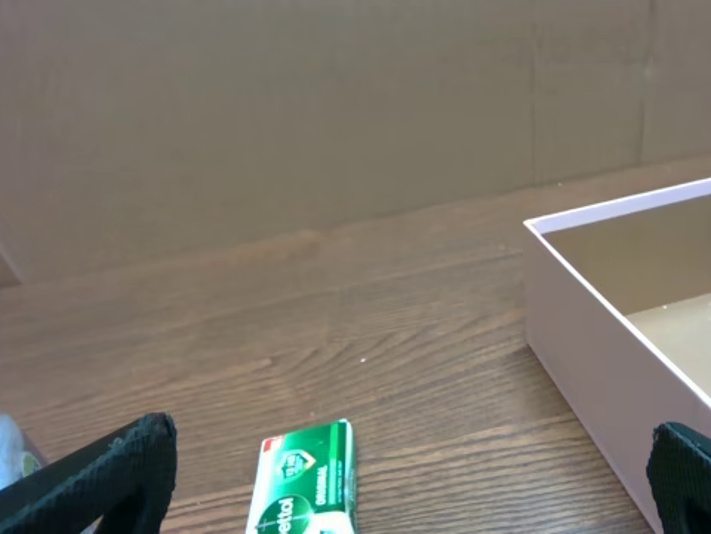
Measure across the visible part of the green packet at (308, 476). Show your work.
Physical span ≈ 5.4 cm
Edges: (256, 476), (354, 476)
Span in pixels = 354 - 256 = 98 px
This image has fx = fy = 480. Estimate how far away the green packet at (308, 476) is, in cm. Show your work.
Distance from the camera = focal length · physical span / span in pixels = 480 · 5.4 / 98 = 26.4 cm
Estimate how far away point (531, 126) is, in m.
0.590
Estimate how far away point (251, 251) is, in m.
0.583
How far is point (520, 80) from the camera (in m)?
0.560
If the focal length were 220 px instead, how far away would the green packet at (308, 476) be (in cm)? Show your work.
Distance from the camera = focal length · physical span / span in pixels = 220 · 5.4 / 98 = 12.1 cm
